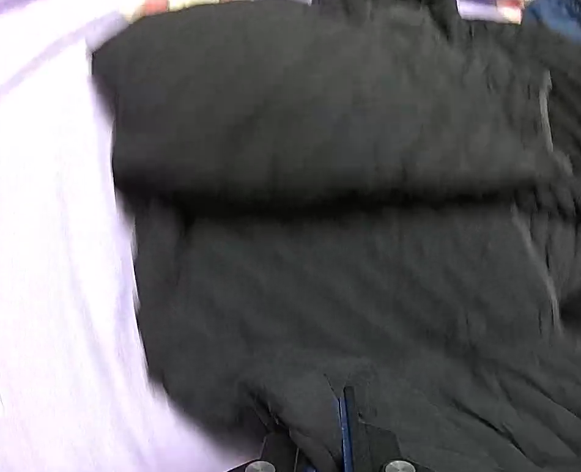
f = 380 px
I'd like the distance from the camera to point 90,138. Approximately 23.0 cm.
From where this photo was taken, how far away is point 512,324? Approximately 20.5 cm.
If I drew a straight line from point 90,138 to point 537,335, how long would it be? Approximately 33.1 cm.
How far do you reckon point 542,417 is from point 433,422? Approximately 9.0 cm.
